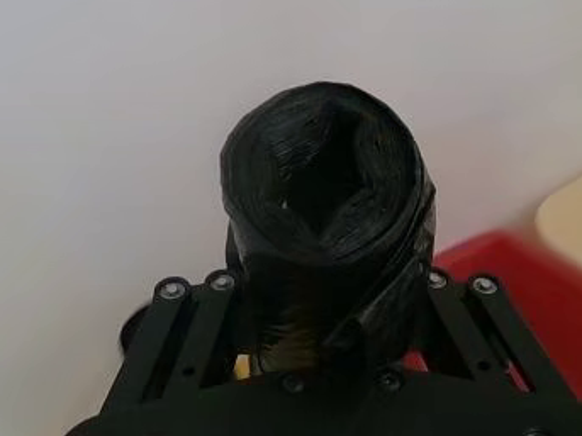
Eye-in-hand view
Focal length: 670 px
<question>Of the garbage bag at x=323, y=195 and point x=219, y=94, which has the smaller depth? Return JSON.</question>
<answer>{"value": "garbage bag at x=323, y=195"}</answer>
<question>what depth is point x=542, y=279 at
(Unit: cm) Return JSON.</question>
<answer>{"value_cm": 45.7}</answer>
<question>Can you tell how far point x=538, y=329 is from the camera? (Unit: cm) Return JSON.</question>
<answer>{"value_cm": 47.8}</answer>
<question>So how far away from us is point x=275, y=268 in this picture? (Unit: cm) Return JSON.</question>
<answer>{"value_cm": 13.8}</answer>
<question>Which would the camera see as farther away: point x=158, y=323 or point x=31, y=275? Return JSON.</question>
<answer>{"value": "point x=31, y=275"}</answer>
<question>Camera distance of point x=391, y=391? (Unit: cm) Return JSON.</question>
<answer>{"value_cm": 11.8}</answer>
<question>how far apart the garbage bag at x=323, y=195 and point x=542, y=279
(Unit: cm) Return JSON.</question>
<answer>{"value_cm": 35.2}</answer>
